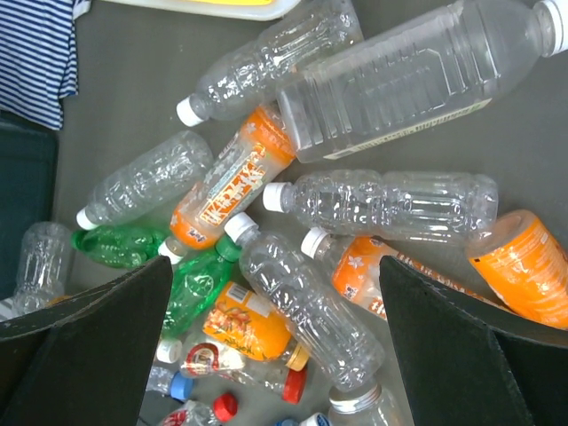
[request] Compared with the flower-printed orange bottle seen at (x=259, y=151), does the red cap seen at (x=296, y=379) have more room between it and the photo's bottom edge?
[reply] No.
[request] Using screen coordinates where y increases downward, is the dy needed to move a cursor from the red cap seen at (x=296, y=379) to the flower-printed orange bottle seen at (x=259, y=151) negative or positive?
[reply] Negative.
